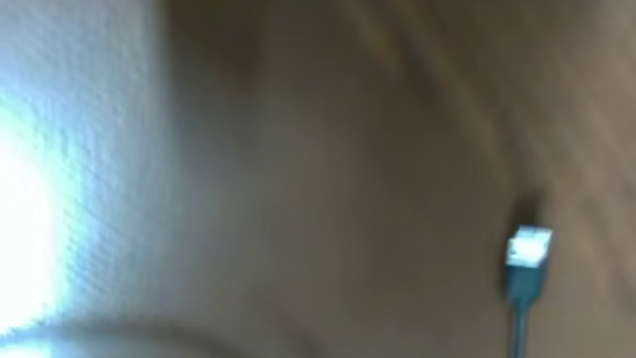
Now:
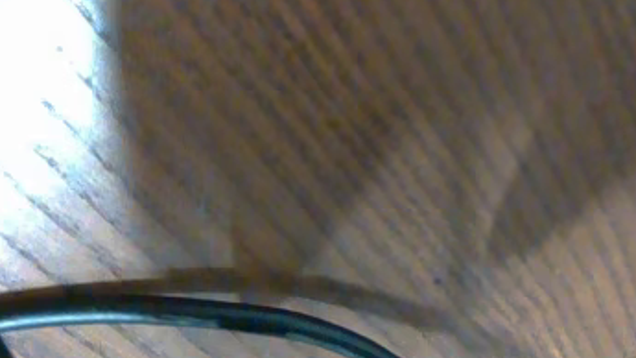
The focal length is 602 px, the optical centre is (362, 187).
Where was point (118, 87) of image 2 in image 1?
out of view
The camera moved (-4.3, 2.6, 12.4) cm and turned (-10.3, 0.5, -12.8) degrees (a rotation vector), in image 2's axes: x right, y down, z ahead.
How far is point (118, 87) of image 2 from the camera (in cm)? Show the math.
Match in image 1: out of view, so can't triangulate
Estimated depth ~ 8.0 cm
